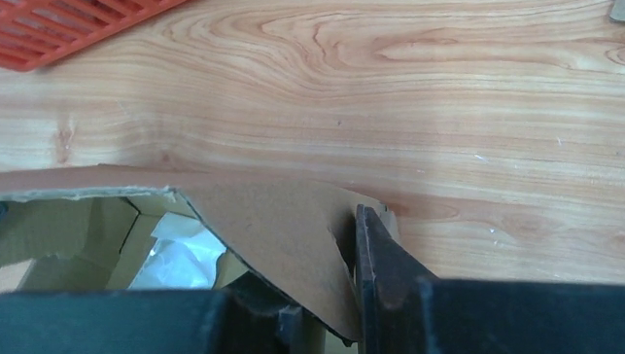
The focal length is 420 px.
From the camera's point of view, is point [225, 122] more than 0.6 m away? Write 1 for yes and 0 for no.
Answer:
0
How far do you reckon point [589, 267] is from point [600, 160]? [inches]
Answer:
2.2
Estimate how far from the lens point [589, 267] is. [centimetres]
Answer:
20.0
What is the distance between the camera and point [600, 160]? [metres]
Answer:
0.204
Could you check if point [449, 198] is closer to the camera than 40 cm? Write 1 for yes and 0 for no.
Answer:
1
